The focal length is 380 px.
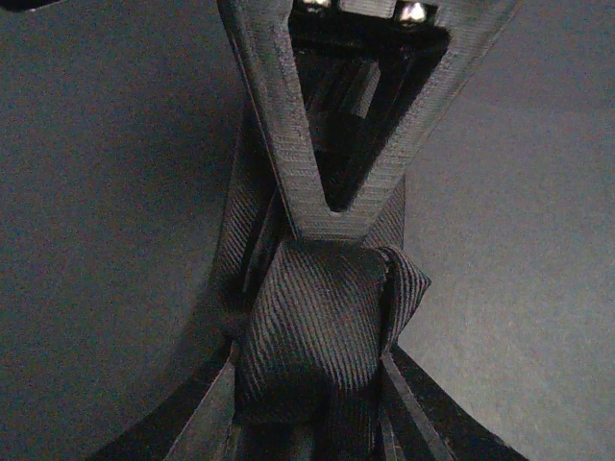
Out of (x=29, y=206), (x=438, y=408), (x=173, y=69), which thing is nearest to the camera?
(x=438, y=408)

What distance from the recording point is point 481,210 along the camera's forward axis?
133mm

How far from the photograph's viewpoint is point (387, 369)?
0.077 m

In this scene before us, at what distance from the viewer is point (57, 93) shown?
0.135 metres

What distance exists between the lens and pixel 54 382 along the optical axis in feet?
0.320

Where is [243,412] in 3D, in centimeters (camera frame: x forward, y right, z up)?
(6.4, -1.1, -3.1)

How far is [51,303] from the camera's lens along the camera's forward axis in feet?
0.346

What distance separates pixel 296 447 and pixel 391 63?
0.095 metres

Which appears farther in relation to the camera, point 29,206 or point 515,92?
point 515,92

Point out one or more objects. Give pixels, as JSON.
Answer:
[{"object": "dark ribbed tie", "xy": [322, 327]}]

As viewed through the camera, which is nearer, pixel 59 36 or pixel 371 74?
pixel 371 74

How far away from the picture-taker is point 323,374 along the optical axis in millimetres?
78

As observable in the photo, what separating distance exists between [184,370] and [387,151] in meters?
0.078

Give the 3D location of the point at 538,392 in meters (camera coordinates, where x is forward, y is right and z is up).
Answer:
(0.109, 0.067, -0.046)

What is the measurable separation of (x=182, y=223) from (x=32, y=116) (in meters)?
0.068

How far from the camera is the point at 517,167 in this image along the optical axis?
14.2 centimetres

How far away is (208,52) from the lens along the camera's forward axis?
0.494 ft

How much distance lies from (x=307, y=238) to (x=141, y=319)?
0.053 metres
